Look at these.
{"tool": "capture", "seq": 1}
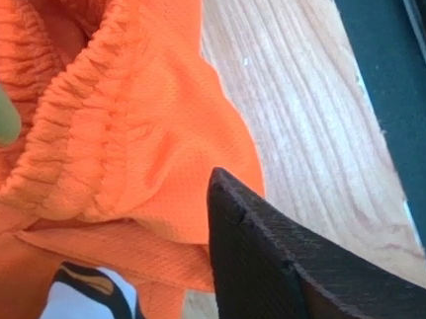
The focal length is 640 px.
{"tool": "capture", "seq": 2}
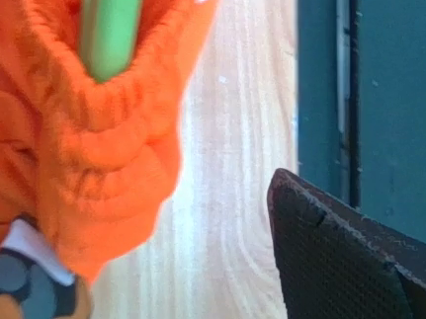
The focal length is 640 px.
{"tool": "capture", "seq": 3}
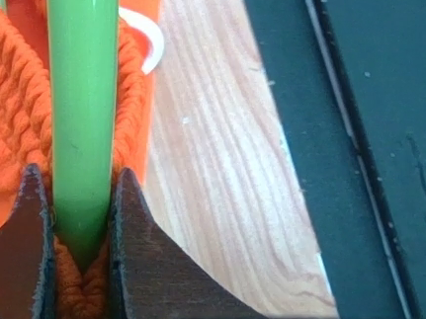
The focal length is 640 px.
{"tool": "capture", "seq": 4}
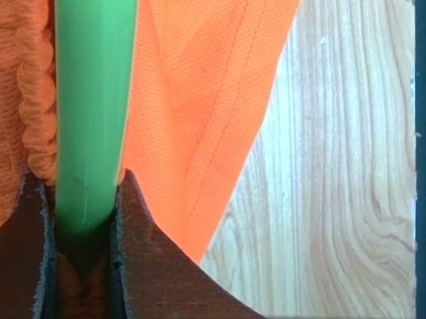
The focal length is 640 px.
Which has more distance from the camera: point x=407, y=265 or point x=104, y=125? point x=407, y=265
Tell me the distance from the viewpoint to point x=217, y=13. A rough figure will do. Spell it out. twenty-four centimetres
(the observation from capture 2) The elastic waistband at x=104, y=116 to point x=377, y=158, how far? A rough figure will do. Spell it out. twenty-two centimetres
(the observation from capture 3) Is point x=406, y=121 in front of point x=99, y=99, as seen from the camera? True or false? false
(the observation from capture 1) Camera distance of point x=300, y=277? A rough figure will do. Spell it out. nine centimetres
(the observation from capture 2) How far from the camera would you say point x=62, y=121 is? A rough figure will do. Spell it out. seventeen centimetres
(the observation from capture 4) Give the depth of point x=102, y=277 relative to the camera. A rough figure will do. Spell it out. nine centimetres
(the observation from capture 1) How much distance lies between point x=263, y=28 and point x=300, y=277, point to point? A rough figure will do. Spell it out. seventeen centimetres
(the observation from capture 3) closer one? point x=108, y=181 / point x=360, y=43 point x=108, y=181
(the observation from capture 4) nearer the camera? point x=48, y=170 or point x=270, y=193 point x=48, y=170
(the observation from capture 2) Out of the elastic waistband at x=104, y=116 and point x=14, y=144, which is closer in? the elastic waistband at x=104, y=116
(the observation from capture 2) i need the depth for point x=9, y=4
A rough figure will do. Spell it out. twenty-eight centimetres
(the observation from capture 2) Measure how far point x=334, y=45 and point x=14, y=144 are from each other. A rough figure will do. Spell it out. seventeen centimetres
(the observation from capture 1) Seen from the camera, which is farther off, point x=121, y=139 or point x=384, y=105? point x=384, y=105
